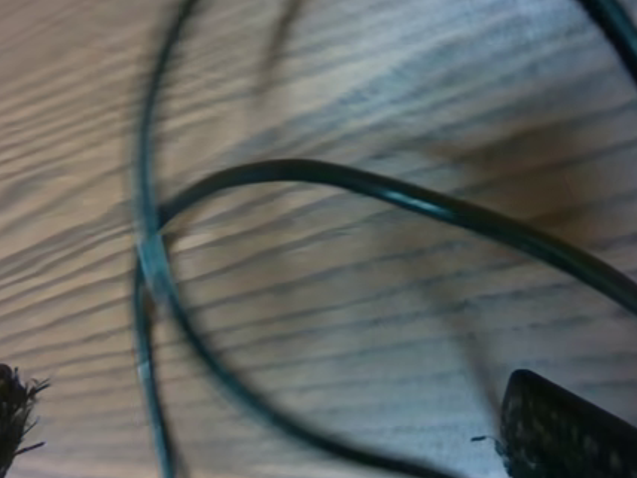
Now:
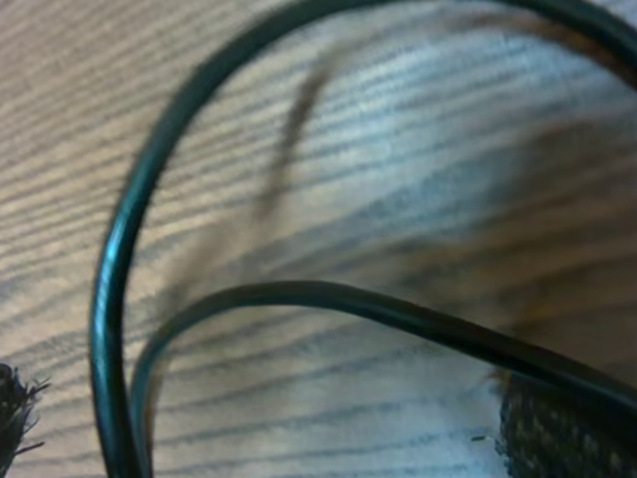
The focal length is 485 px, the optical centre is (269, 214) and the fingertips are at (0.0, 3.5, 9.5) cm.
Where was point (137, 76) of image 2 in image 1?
out of view
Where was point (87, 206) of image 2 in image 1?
[99, 107]
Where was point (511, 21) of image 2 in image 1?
out of view
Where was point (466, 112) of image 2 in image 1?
[429, 9]
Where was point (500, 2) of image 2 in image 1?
out of view
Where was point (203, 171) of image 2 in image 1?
[204, 70]
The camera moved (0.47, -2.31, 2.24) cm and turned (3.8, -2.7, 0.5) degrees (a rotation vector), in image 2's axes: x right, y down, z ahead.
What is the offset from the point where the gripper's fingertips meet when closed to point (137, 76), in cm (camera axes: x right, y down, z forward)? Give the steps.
Same point in image 1: out of view, so can't triangulate
Depth by eye ≈ 13.4 cm
Right of the camera = (x − centre x) × depth / focal length = (137 − 269) × 13.4 / 485 = -3.6 cm
Down from the camera = (y − centre y) × depth / focal length = (76 − 214) × 13.4 / 485 = -3.8 cm
Offset = (right, down, depth) − fingertips = (-3.6, -3.8, 13.4) − (0.0, 3.5, 9.5) = (-3.6, -7.3, 3.9) cm
Between the fingers? no
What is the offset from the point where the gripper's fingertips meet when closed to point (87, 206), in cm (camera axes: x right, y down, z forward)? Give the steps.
Same point in image 1: (99, 107)
Lens distortion: small
With the camera's turn undone = (99, 107) rotated by (-3.8, 2.7, -0.5) degrees = (125, 143)
Parallax in y = 143 − 206 = -63 px
Pixels from centre = 143 − 214 = -71 px
Depth = (focal length × move down − pixels from centre × move ahead) / parallax = (485 × (-2.31) − (-71) × 2.24) / (-63) = (-1120.35 − (-159.04)) / (-63) = -961.31 / (-63) = 15.3 cm
Right of the camera = (x − centre x) × depth / focal length = (87 − 269) × 15.3 / 485 = -5.7 cm
Down from the camera = (y − centre y) × depth / focal length = (206 − 214) × 15.3 / 485 = -0.3 cm
Offset = (right, down, depth) − fingertips = (-5.7, -0.3, 15.3) − (0.0, 3.5, 9.5) = (-5.7, -3.8, 5.8) cm
Between the fingers? no
